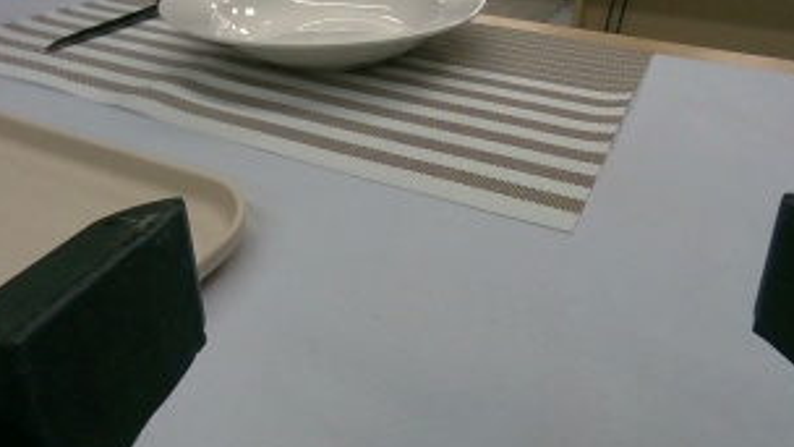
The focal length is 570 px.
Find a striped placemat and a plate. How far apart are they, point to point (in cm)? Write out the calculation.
Striped placemat: pixel (479, 121), depth: about 30.8 cm
Plate: pixel (333, 14), depth: about 43.4 cm
Difference across the image: about 14.7 cm
Depth difference = 43.4 - 30.8 = 12.6 cm
Total distance = sqrt(difference across the image^2 + depth difference^2) = sqrt(14.7^2 + 12.6^2) = 19.4 cm
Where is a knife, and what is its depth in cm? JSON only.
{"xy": [97, 32], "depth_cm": 41.6}
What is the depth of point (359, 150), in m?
0.281
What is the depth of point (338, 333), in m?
0.185
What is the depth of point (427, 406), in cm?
16.2
